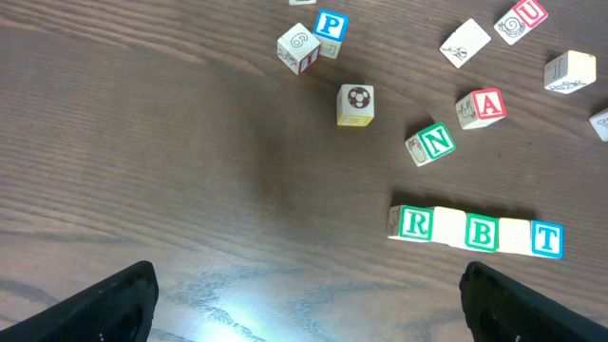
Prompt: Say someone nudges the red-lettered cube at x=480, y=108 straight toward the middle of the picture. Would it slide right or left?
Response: left

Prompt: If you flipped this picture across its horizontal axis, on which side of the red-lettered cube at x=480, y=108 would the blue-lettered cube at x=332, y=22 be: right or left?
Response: left

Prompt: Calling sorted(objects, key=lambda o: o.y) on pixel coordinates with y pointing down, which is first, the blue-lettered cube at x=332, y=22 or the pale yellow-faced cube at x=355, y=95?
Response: the blue-lettered cube

